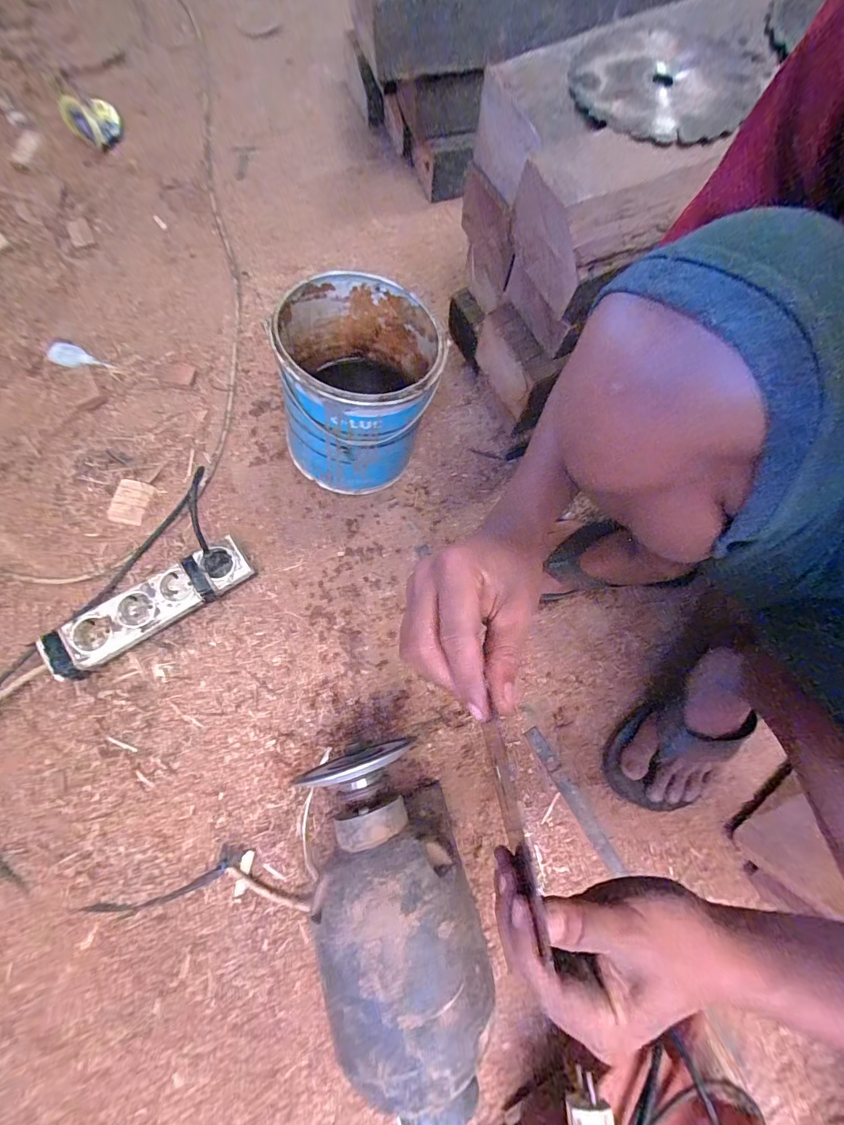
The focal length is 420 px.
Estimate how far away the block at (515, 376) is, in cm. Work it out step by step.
Edges: (505, 303), (519, 433)
Actual size ≈ 17.2 cm
Size in pixels = √((519 - 505)² + (433 - 303)²) = 131 px
Depth = focal length × actual size / size in pixels = 420 × 17.2 / 131 = 55.1 cm
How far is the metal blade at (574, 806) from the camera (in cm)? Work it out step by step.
Edges: (530, 728), (622, 876)
Actual size ≈ 20.4 cm
Size in pixels = √((622 - 530)² + (876 - 728)²) = 174 px
Depth = focal length × actual size / size in pixels = 420 × 20.4 / 174 = 49.2 cm
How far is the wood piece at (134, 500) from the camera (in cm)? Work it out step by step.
Edges: (140, 481), (121, 525)
Actual size ≈ 6.9 cm
Size in pixels = √((140 - 121)² + (525 - 481)²) = 48 px
Depth = focal length × actual size / size in pixels = 420 × 6.9 / 48 = 60.4 cm
